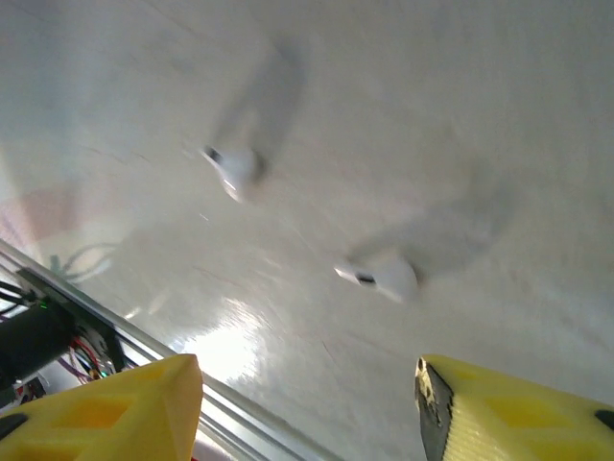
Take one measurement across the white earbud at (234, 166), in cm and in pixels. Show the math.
Actual size: about 1.7 cm
Endpoints: (220, 176), (256, 153)
Size in the image = sqrt((256 - 220)^2 + (176 - 153)^2) = 43 px
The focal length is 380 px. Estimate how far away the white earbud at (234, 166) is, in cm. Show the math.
Distance = focal length * actual size / size in the image = 380 * 1.7 / 43 = 15.0 cm
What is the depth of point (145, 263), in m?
0.252
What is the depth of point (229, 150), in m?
0.161
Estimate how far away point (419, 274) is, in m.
0.131
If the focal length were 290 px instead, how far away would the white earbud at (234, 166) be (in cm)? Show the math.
Distance = focal length * actual size / size in the image = 290 * 1.7 / 43 = 11.5 cm
